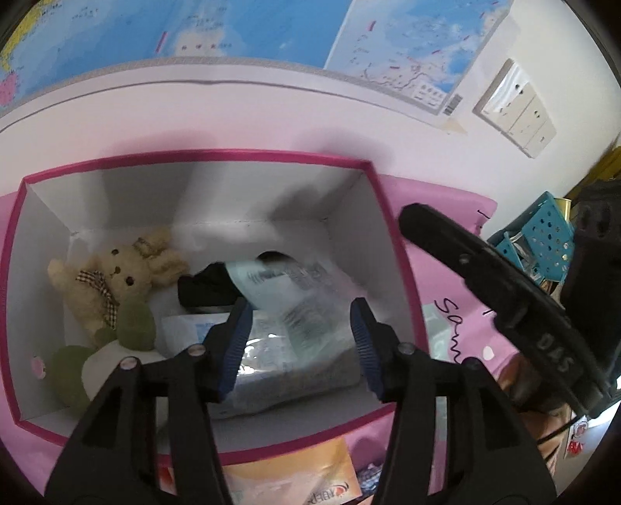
Locate the plush bear and estimate the distance from the camera (cm). Answer: column 117, row 280, 13.7 centimetres
Compute the depth of the spot at column 359, row 283 in camera coordinates. Report lengths in cm. Answer: 19.3
